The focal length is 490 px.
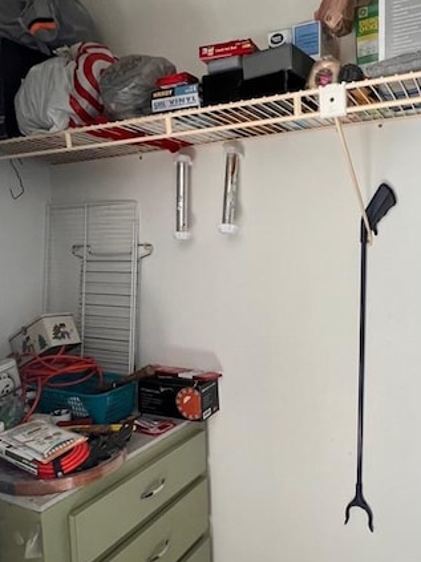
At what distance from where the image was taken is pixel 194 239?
1565mm

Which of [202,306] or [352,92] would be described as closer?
[352,92]

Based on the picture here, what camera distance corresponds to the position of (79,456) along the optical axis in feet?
3.84

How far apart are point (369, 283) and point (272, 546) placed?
2.93 feet

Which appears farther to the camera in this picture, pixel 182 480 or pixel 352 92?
pixel 182 480

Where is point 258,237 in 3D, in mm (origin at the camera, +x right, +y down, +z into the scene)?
(150, -126, 1455)

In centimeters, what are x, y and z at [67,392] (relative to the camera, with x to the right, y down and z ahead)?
(-42, 34, 149)

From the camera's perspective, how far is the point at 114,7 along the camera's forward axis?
67.0 inches

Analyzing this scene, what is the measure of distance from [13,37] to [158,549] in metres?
1.54

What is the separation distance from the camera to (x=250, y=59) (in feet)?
3.77

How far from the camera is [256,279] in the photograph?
1464mm

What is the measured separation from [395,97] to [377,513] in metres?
1.10

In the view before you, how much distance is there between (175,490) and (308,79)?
118 centimetres

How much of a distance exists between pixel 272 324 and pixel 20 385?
0.77m

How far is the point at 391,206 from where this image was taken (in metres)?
1.24

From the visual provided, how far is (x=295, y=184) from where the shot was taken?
1.39 meters

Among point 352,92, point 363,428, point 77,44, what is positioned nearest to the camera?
point 352,92

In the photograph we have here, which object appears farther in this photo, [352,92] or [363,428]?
[363,428]

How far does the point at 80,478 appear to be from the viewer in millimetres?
1145

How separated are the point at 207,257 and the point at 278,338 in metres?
0.34

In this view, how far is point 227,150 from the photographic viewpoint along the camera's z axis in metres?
1.46

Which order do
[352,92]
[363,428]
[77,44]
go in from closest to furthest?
1. [352,92]
2. [363,428]
3. [77,44]

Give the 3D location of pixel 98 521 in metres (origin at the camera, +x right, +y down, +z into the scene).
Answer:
(-0.26, 0.57, 1.17)
